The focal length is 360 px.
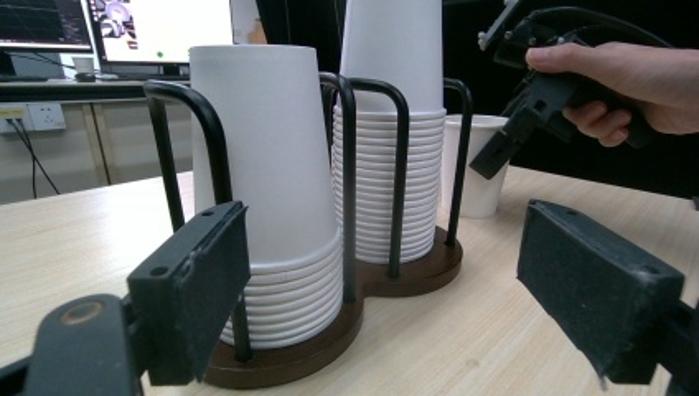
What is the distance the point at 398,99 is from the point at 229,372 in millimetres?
153

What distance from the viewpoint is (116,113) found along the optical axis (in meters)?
1.345

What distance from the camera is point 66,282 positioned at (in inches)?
9.34

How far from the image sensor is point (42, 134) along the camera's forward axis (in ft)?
3.954

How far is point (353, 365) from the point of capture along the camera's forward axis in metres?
0.173

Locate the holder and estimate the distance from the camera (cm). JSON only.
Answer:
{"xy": [330, 330], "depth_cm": 17.8}

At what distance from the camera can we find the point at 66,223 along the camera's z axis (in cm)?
33.0

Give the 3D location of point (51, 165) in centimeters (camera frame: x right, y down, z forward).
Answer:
(-104.5, -11.2, 124.6)

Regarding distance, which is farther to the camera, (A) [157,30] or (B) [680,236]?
(A) [157,30]

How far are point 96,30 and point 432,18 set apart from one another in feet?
5.640

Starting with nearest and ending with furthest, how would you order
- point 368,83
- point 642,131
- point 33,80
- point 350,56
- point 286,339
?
point 286,339 → point 368,83 → point 350,56 → point 642,131 → point 33,80

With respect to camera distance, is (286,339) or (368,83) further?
(368,83)

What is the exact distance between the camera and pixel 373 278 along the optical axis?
226mm

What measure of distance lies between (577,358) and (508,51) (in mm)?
254

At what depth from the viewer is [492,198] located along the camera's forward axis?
338mm

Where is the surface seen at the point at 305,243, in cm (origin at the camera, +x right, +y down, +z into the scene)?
(-1.9, 2.1, 16.1)

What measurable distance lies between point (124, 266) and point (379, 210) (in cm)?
19.1

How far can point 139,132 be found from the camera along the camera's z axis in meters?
1.416
